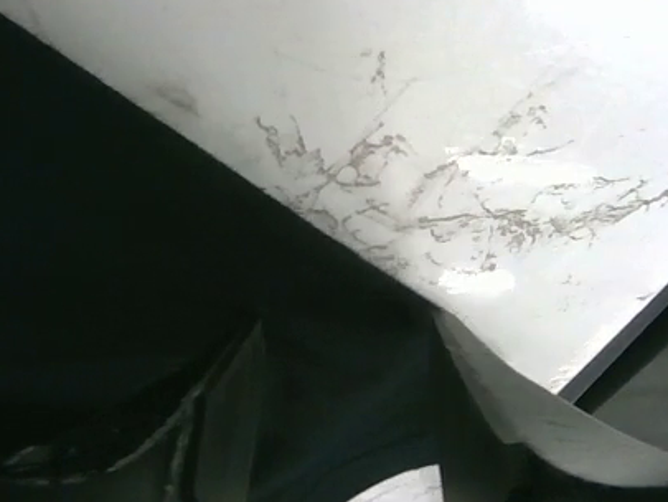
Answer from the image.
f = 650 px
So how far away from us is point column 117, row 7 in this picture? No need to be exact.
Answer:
About 0.09 metres.
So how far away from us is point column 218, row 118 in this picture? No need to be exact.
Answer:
About 0.11 metres.
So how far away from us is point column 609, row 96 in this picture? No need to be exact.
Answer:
About 0.13 metres.
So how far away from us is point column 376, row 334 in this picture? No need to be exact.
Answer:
About 0.16 metres.
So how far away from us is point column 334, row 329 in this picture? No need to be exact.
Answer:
About 0.15 metres.
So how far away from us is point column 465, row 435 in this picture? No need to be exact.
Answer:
About 0.10 metres.
